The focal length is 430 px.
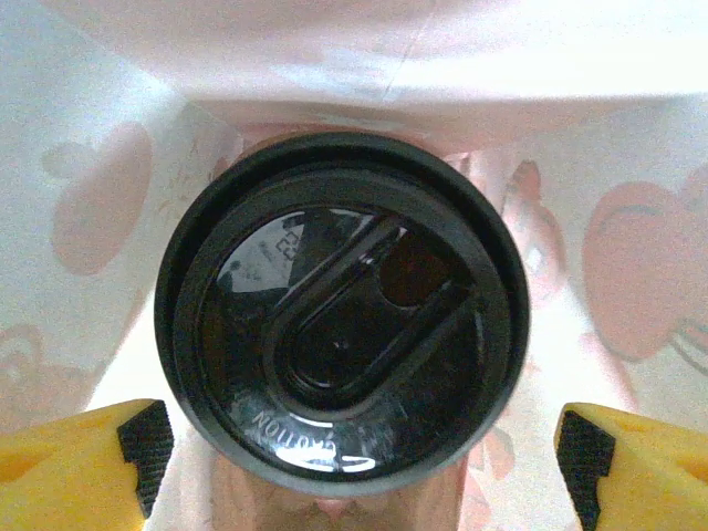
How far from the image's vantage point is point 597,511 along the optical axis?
0.078m

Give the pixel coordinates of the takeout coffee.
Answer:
[344, 322]

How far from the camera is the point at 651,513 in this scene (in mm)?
64

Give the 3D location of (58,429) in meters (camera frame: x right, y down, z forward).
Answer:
(-0.052, 0.029, 0.075)

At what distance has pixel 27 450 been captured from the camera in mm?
70

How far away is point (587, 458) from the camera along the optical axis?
8.1 cm

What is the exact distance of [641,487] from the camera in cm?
6.6

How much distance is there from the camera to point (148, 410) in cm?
8.5

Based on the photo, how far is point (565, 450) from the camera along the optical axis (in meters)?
0.089

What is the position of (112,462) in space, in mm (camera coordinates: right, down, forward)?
(-42, 34, 74)

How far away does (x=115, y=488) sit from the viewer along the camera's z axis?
7.5cm
